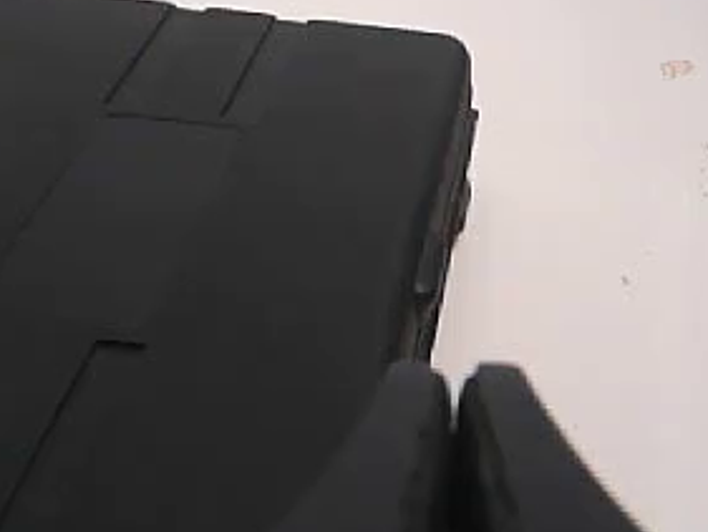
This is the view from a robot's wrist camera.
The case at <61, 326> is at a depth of 0.307 m.
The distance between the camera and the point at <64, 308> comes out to 0.312 m.
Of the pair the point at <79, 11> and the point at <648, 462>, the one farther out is the point at <79, 11>.
